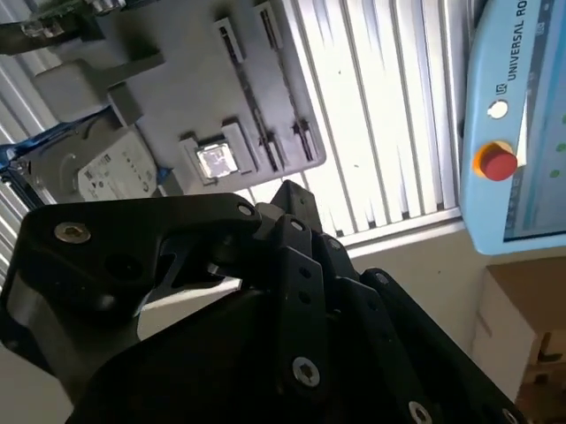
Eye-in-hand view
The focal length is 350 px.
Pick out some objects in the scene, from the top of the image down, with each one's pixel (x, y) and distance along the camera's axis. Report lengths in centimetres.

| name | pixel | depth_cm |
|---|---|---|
| silver hard drive | [95, 157] | 27.7 |
| silver computer chip | [216, 161] | 35.4 |

